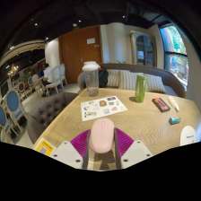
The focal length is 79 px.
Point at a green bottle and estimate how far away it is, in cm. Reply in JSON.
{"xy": [140, 87], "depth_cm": 36.4}
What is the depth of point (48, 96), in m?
2.501
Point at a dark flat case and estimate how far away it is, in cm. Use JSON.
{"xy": [161, 104], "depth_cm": 34.0}
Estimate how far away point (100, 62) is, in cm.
276.1
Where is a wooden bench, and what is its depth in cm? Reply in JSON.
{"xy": [143, 121], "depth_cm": 28.4}
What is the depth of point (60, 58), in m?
2.752
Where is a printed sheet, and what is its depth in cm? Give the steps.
Location: (104, 107)
Endpoints: (82, 112), (121, 102)
Apparent size = √((121 − 82)² + (112 − 102)²) = 40 px
Real size ≈ 21.4 cm
Distance = focal length × real size / apparent size = 79 × 21.4 / 40 = 42.3 cm
